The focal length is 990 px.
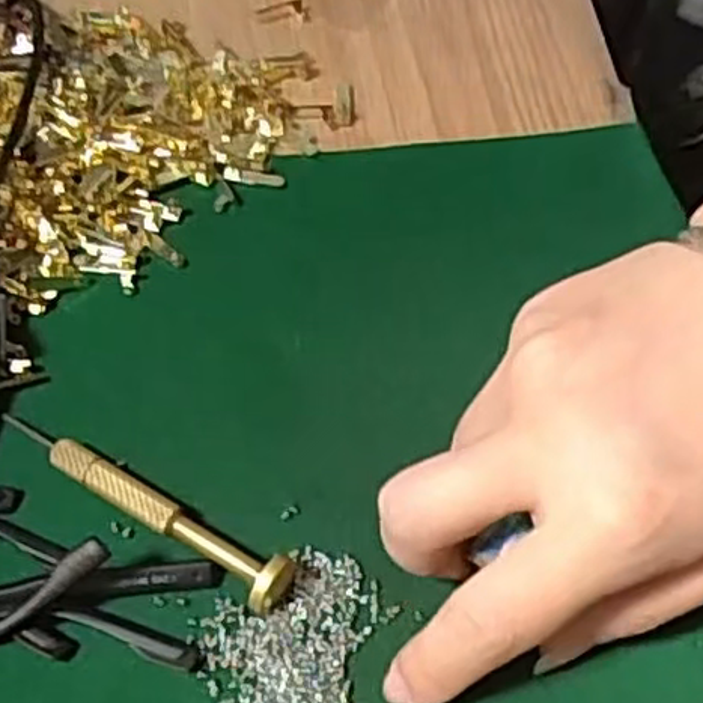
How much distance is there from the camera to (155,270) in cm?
30.6

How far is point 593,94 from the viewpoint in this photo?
1.148 ft

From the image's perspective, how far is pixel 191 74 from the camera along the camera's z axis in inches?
13.81

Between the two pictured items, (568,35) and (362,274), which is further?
(568,35)

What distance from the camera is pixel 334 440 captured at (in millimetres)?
275

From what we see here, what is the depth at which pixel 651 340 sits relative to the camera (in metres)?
0.210

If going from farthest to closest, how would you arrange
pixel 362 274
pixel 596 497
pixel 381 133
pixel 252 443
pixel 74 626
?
pixel 381 133 > pixel 362 274 > pixel 252 443 > pixel 74 626 > pixel 596 497

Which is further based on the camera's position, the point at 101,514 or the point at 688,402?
the point at 101,514

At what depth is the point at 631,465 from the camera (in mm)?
199

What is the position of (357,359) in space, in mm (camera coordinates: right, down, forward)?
(2, 2, 291)

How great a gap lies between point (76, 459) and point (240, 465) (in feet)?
0.146

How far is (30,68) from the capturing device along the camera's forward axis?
34.1 cm

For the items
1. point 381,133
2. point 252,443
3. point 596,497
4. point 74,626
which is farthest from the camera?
point 381,133

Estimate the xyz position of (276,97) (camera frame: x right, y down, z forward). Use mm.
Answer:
(-26, -86, 349)

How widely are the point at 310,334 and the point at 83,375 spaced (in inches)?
2.66

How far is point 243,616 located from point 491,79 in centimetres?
21.0

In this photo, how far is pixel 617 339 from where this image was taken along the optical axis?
0.214m

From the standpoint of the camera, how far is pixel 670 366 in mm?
207

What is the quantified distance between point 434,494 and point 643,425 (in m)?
0.045

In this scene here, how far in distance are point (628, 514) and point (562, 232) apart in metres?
0.136

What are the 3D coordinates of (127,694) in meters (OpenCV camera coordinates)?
(-0.055, 0.085, 0.236)

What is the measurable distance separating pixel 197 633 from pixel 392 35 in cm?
22.9

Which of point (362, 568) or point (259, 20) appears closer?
point (362, 568)
